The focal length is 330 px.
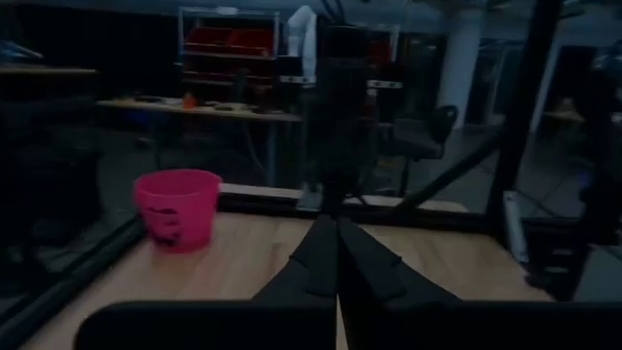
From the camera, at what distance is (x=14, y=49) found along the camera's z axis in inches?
133.81

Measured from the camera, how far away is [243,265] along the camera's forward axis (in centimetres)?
56.9

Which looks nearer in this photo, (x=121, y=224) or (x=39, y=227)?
(x=39, y=227)

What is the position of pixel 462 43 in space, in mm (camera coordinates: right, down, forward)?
(2015, -1749, 4404)

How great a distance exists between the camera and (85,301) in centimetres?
45.9

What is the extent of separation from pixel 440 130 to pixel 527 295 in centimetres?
223.2

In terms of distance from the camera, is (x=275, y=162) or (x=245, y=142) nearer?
(x=275, y=162)

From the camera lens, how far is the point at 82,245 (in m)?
2.138

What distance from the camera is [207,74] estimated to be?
403.2cm

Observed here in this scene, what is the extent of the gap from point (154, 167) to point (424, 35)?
12.314 feet

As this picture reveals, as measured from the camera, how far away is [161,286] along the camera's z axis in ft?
1.636

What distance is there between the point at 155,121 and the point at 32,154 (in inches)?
63.28

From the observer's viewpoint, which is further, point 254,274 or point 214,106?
point 214,106

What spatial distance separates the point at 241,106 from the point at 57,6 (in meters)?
2.352

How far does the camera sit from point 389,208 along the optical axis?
2.529 feet

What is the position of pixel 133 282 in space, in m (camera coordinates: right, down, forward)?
(-0.272, 0.165, 0.505)

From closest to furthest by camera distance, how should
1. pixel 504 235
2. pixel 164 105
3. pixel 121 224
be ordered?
pixel 504 235, pixel 121 224, pixel 164 105

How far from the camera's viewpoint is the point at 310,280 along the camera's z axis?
0.065 metres

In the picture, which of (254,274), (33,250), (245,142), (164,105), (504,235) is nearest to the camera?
(254,274)

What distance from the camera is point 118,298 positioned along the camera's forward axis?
1.536 feet

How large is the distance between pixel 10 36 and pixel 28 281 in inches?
121.39

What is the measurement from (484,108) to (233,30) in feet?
11.512

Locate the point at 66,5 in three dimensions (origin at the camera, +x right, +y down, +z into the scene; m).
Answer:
(-2.730, -1.889, 3.680)
